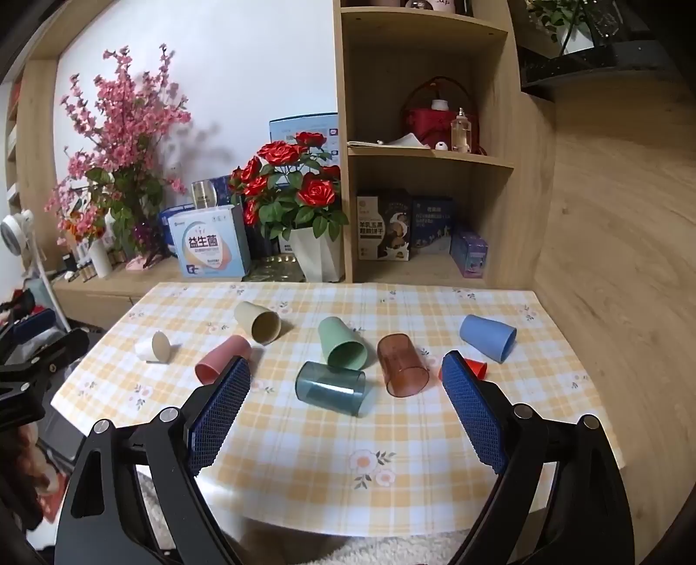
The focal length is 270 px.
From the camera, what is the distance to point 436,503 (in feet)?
0.79

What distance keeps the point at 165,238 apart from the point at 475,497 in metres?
1.36

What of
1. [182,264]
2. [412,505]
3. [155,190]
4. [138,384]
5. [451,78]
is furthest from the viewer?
[155,190]

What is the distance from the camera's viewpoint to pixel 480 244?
0.72 meters

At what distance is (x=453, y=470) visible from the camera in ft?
0.91

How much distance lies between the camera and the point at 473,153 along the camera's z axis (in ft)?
2.11

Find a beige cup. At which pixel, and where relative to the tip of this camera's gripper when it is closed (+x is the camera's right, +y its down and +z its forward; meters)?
(256, 325), offset (-0.180, 0.041, 0.402)

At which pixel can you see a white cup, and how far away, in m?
(152, 347), 0.433 m

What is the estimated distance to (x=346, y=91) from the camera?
1.624 ft

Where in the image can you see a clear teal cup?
(330, 388)

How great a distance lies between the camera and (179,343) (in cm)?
52.3

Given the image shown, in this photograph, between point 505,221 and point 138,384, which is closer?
point 138,384

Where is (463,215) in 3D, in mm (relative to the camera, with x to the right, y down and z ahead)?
(443, -268, 895)

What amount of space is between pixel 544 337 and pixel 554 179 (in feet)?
1.31

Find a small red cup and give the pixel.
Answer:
(476, 367)

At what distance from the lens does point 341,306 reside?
2.090 feet

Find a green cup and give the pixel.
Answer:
(341, 343)

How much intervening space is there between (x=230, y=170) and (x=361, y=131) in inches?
21.40

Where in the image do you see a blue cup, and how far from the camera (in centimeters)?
(488, 337), 43.8 centimeters

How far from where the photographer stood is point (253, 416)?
373mm

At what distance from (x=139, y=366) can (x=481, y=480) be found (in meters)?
0.67

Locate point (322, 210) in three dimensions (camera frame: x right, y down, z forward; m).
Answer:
(-0.051, -0.184, 0.618)

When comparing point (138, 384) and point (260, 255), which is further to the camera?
point (260, 255)
